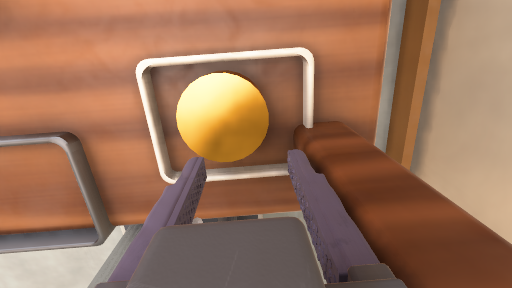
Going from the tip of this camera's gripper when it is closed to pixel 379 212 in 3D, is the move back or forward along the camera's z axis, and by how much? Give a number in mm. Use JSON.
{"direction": "back", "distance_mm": 73}

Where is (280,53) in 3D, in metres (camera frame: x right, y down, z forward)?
(0.019, -0.069, 0.180)

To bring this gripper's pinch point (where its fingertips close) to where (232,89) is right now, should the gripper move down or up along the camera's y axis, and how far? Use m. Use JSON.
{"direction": "up", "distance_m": 0.055}

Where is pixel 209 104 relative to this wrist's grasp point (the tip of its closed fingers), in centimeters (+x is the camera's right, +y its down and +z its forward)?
(-2.9, -4.4, 1.1)

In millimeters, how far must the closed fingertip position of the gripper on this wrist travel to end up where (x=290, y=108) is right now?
73

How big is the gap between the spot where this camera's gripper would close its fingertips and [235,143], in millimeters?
29

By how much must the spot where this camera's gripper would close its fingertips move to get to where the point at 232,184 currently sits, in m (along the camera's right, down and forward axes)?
(-0.017, 0.026, 0.068)

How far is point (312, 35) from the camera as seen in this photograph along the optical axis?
7.46 inches

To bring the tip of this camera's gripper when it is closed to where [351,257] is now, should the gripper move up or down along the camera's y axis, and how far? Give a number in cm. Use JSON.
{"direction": "down", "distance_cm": 2.2}

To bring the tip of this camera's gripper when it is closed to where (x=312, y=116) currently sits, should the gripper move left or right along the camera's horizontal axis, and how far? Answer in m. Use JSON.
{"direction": "right", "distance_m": 0.055}

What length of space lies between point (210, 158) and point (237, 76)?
0.07 meters

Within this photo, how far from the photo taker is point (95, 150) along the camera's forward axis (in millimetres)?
218

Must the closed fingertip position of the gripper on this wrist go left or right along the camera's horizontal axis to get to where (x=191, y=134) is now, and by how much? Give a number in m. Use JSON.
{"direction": "left", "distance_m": 0.045}

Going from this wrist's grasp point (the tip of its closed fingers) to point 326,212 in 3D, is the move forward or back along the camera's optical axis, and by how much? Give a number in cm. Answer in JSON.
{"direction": "back", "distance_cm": 7.0}

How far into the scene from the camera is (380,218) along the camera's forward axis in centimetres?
9.1

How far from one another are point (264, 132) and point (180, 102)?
0.225ft

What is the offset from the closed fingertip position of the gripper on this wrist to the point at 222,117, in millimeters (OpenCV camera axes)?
(-19, -35, 15)

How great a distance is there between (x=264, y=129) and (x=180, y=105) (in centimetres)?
6.7

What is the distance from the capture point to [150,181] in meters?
0.23

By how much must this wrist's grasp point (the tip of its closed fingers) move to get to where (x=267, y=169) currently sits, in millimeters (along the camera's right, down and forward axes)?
(17, 10, 52)
